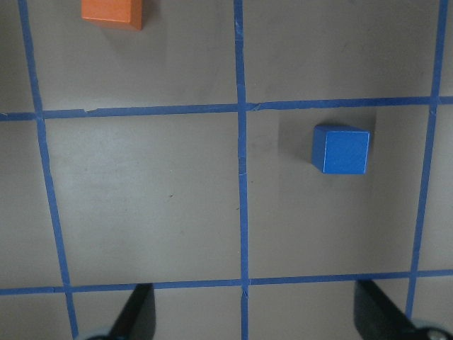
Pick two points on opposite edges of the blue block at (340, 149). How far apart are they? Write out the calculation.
Actual size ≈ 6.2 cm
Edge pixels: (313, 147), (367, 152)
Apparent size = √((367 - 313)² + (152 - 147)²) = 54 px
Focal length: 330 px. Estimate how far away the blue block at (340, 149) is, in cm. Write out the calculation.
Depth = focal length × actual size / apparent size = 330 × 6.2 / 54 = 37.9 cm
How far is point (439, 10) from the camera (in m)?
0.379
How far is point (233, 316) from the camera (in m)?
0.470
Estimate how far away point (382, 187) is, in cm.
42.9
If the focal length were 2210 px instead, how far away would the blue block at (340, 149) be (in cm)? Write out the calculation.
Depth = focal length × actual size / apparent size = 2210 × 6.2 / 54 = 253.7 cm
